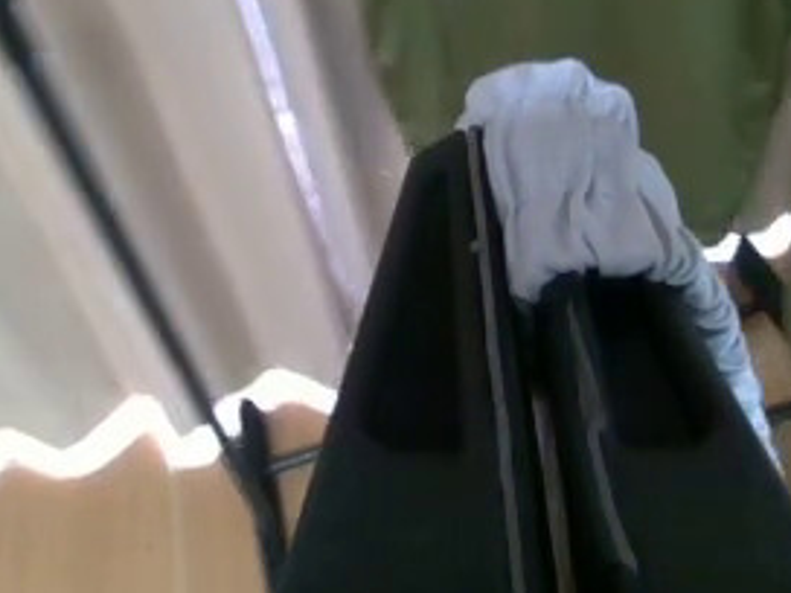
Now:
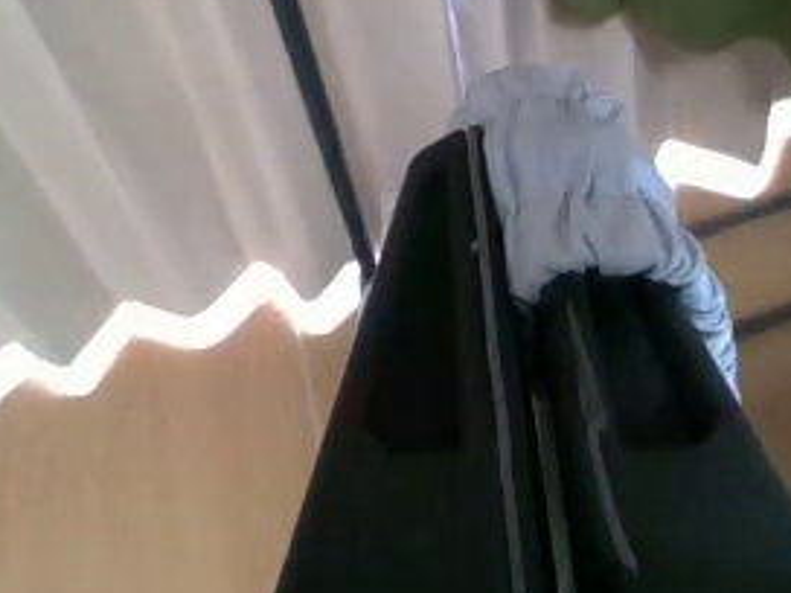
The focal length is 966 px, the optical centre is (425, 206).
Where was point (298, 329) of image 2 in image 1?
[171, 463]
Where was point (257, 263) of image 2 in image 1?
[136, 394]
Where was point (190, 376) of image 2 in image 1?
[62, 506]
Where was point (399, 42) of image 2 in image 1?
[250, 181]
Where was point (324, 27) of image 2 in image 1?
[178, 165]
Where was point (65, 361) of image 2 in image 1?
out of view
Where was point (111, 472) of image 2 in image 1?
out of view
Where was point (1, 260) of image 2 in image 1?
out of view
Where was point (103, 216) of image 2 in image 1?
out of view
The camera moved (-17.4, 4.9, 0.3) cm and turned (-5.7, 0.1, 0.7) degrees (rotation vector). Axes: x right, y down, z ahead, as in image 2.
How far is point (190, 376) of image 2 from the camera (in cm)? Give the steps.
Match in image 1: (62, 506)
Lens distortion: small
Corrected for the turn = (62, 506) rotated by (5.7, -0.1, -0.7) degrees = (72, 408)
Disparity in x = 72 - 190 = -118 px
Pixels from centre = 72 - 425 = -353 px
Depth = (focal length * move right - pixels from centre * move ahead) / disparity = (966 * (-17.4) - (-353) * 0.3) / (-118) = (-16808.4 - (-105.9)) / (-118) = -16702.5 / (-118) = 141.5 cm
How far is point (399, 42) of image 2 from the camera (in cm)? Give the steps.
Match in image 1: (250, 181)
Lens distortion: small
Corrected for the turn = (250, 181) rotated by (5.7, -0.1, -0.7) degrees = (246, 86)
Disparity in x = 246 - 399 = -153 px
Pixels from centre = 246 - 425 = -179 px
Depth = (focal length * move right - pixels from centre * move ahead) / disparity = (966 * (-17.4) - (-179) * 0.3) / (-153) = (-16808.4 - (-53.7)) / (-153) = -16754.7 / (-153) = 109.5 cm
